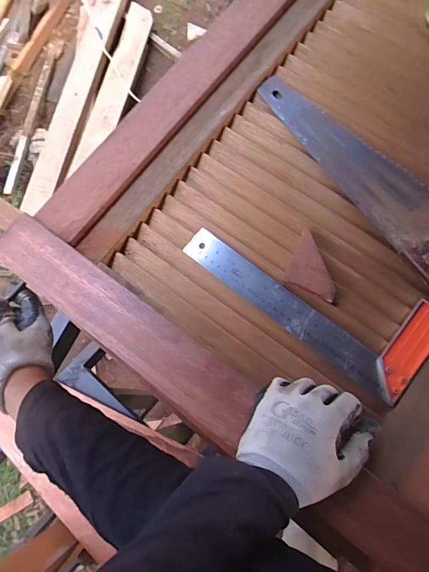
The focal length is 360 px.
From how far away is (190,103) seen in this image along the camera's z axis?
50.0cm

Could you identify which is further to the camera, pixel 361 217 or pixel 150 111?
pixel 150 111

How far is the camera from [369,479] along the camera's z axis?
1.093 feet

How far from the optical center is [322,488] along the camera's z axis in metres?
0.296

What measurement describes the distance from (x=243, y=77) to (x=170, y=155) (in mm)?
155

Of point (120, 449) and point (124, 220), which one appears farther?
point (124, 220)

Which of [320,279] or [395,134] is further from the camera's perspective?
[395,134]

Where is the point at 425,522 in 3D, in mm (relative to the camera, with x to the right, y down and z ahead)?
(199, 224, 314)

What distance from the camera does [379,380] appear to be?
14.98 inches

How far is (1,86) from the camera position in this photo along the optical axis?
2378mm

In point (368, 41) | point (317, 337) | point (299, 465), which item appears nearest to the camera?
point (299, 465)

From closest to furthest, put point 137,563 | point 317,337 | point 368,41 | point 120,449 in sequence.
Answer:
point 137,563
point 120,449
point 317,337
point 368,41

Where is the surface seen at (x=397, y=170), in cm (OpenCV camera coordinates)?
(22.5, -14.0, 43.0)

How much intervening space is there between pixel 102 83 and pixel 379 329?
237.4 cm

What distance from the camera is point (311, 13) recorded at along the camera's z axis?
538 mm

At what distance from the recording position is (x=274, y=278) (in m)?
0.435

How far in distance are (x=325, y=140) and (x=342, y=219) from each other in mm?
116

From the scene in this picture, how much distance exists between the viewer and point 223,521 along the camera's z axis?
0.269 m

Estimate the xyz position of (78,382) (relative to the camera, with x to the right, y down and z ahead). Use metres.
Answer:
(-0.319, 0.229, 0.860)

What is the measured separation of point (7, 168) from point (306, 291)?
7.525 ft

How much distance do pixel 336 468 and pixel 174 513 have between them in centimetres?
14.3

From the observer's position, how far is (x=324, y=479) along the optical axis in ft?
0.967

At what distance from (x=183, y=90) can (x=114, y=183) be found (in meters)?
0.165
